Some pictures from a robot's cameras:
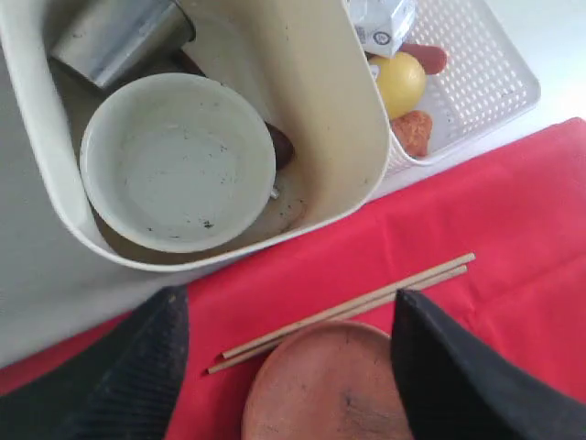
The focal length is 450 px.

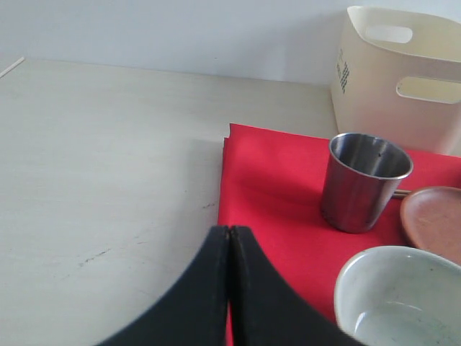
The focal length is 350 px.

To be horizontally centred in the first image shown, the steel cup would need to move right.
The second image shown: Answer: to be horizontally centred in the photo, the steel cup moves left.
